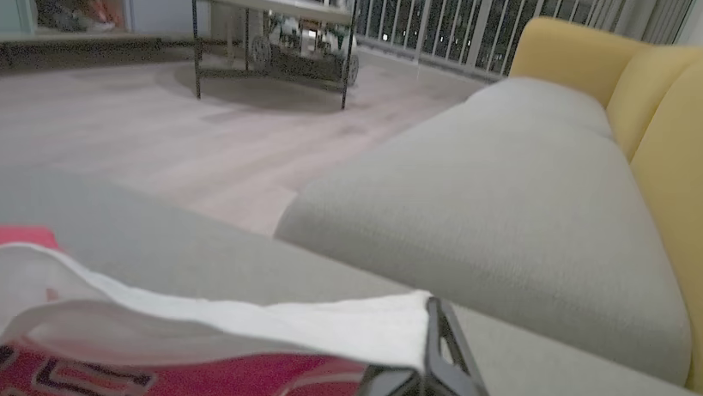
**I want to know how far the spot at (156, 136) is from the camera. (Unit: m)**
about 1.58 m

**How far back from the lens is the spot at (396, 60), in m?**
about 3.42 m

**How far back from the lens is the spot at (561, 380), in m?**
about 0.28 m

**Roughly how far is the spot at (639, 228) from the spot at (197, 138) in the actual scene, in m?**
about 1.41 m

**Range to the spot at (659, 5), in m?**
about 2.37 m

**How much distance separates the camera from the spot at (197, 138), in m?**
about 1.61 m

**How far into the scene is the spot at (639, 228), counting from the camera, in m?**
about 0.64 m

